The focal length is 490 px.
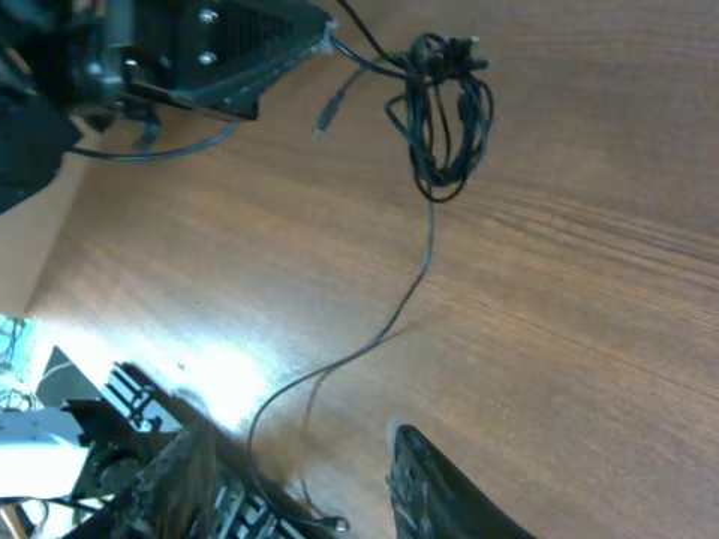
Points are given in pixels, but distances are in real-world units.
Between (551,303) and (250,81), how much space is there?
290mm

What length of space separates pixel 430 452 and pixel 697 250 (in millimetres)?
369

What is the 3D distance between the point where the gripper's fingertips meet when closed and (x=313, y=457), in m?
0.41

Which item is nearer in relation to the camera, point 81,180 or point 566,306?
point 566,306

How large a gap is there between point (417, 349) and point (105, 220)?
0.61 m

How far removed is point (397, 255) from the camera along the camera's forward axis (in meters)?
0.49

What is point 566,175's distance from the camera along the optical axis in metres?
0.43

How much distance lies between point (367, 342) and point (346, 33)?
391 millimetres

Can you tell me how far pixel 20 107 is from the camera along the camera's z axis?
0.828 ft

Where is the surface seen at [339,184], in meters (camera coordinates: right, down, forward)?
(-0.024, -0.095, 0.549)

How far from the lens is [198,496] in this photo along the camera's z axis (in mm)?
78

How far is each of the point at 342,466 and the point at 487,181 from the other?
11.71 inches

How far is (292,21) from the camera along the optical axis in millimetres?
238

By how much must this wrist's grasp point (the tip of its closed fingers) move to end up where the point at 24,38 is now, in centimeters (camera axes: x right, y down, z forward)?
(-17.6, -16.4, 15.6)

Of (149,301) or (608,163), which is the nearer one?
(608,163)

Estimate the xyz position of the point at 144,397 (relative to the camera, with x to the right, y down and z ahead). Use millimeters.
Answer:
(-267, 159, 578)

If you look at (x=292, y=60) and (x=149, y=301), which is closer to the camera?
(x=292, y=60)

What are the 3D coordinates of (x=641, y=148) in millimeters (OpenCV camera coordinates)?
(220, -95, 405)

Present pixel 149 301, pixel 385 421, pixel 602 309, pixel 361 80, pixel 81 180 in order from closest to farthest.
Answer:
pixel 602 309
pixel 385 421
pixel 361 80
pixel 149 301
pixel 81 180

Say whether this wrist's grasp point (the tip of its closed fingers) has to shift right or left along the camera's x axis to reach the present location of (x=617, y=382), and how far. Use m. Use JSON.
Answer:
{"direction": "right", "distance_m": 0.195}

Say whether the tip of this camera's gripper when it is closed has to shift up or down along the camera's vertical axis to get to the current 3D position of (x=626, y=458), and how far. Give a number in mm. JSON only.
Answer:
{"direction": "down", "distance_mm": 97}

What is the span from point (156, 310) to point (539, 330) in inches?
19.43

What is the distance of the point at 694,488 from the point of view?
335 mm

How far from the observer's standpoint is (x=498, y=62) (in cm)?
49.1

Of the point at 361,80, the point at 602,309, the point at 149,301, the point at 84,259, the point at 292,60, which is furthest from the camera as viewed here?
the point at 84,259

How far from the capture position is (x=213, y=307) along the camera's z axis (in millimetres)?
598

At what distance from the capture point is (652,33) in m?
0.43
